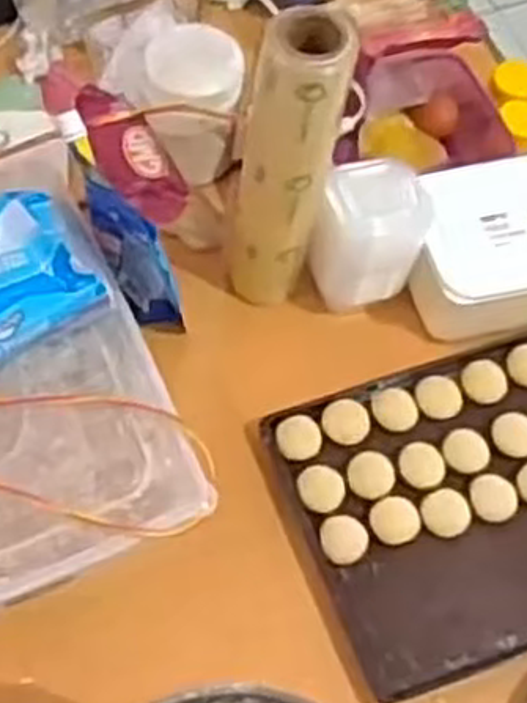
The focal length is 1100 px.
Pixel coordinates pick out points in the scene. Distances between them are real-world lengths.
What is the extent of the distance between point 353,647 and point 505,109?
51.9cm

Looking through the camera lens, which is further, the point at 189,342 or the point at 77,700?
the point at 189,342

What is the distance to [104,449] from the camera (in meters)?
0.833

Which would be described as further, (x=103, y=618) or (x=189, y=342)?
(x=189, y=342)

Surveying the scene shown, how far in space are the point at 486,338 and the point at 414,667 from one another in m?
0.295

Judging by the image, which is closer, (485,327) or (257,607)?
(257,607)

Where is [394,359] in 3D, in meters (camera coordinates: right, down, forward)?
(0.111, 0.006, 0.960)

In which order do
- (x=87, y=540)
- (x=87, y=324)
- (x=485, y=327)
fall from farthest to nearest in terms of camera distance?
(x=485, y=327) → (x=87, y=324) → (x=87, y=540)

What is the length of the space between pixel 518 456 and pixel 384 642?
0.623 ft

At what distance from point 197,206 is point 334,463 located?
0.905ft

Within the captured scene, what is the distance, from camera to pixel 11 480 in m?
0.802

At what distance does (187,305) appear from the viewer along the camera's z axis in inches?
37.21

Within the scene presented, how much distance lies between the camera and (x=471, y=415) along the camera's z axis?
3.086ft

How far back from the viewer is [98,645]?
2.780 feet

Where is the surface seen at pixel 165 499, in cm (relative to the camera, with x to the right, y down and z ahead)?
(-7.2, 10.9, 81.8)

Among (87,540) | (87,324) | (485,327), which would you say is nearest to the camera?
(87,540)

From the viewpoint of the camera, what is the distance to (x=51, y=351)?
2.880 ft

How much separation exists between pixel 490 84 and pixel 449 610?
0.496m

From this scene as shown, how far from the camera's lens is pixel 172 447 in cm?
84.2

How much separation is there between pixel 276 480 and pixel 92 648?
0.630 ft

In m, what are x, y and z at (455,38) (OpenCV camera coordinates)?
(0.167, -0.273, 0.957)

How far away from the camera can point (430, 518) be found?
89.3 cm

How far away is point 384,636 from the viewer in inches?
34.21
